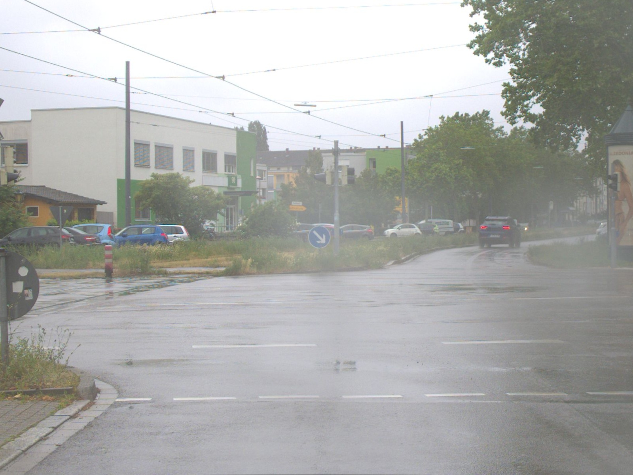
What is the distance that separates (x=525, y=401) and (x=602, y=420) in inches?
35.6

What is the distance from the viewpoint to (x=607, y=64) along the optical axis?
49.6 meters

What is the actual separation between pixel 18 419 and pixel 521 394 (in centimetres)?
425

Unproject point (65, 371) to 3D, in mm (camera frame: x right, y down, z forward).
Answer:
(-2194, 1158, 11840)

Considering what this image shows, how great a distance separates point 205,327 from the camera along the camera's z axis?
18.2m

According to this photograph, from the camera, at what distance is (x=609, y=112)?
180ft

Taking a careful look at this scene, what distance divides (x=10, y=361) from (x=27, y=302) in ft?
1.98

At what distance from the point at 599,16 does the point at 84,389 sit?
40.9 meters

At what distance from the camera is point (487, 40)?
55.3m

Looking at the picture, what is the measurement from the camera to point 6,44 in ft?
30.6

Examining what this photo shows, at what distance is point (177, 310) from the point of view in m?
20.8

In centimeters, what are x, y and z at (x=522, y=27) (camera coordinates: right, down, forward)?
(765, -776, 5036)

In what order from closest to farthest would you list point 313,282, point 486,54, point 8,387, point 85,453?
point 85,453 → point 8,387 → point 313,282 → point 486,54

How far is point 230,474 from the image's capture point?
7935 mm

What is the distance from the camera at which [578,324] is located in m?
18.4

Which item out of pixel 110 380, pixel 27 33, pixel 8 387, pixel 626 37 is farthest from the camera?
pixel 626 37

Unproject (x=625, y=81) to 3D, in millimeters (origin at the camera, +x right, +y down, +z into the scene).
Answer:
(11600, -5810, 50915)

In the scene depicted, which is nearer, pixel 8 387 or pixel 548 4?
pixel 8 387

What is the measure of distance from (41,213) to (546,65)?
3079 cm

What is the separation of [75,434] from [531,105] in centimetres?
4800

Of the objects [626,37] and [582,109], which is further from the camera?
[582,109]

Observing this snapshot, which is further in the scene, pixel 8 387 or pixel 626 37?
pixel 626 37

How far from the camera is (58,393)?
10786 millimetres
